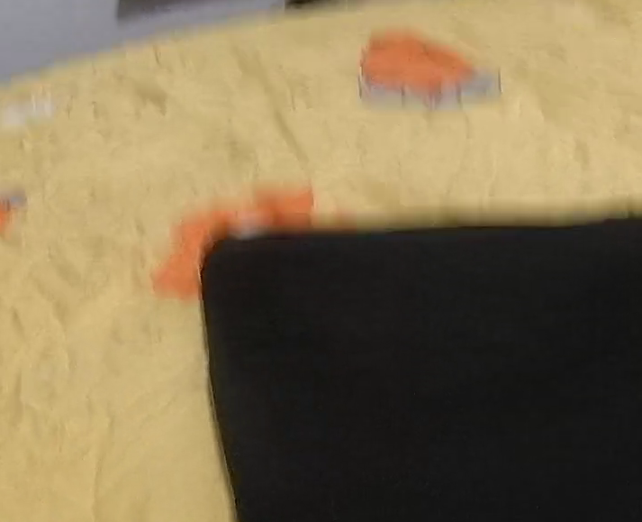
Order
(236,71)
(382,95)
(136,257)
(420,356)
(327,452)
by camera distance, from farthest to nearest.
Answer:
(236,71)
(382,95)
(136,257)
(420,356)
(327,452)

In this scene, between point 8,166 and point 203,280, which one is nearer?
point 203,280

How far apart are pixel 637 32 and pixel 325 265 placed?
50.1 centimetres

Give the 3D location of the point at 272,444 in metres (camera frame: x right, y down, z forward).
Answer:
(-0.015, 0.055, 0.198)

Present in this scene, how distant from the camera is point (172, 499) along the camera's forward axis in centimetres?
19.7

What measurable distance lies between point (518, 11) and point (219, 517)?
635 millimetres

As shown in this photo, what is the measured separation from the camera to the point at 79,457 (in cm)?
21.6

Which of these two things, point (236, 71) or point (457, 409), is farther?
point (236, 71)

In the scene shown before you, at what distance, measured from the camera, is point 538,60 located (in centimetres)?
51.1

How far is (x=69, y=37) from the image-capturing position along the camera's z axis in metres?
1.29

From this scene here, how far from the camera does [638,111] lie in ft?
1.36

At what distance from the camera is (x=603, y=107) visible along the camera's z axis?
1.377ft

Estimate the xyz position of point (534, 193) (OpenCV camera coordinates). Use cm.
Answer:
(10.7, -3.7, 33.0)

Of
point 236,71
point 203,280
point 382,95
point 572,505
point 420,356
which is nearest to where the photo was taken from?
point 572,505

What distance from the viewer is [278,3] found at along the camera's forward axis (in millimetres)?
1342

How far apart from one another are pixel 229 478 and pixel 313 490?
0.03 metres

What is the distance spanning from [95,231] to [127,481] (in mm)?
182

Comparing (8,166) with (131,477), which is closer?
(131,477)

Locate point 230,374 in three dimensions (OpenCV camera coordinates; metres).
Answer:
(-0.031, 0.038, 0.227)

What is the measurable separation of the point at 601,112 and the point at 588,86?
2.18 inches

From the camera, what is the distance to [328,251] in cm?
26.3

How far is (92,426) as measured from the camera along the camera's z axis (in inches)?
8.99

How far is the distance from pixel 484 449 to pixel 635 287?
89 mm
